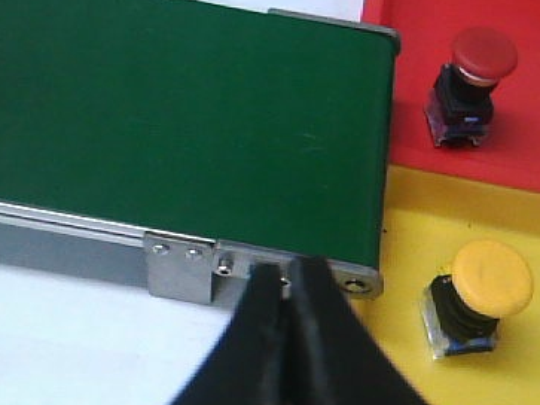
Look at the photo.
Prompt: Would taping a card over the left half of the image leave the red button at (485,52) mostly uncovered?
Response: Yes.

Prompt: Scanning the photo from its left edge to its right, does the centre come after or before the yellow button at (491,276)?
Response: Before.

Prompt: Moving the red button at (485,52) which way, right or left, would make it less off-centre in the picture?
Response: Left.

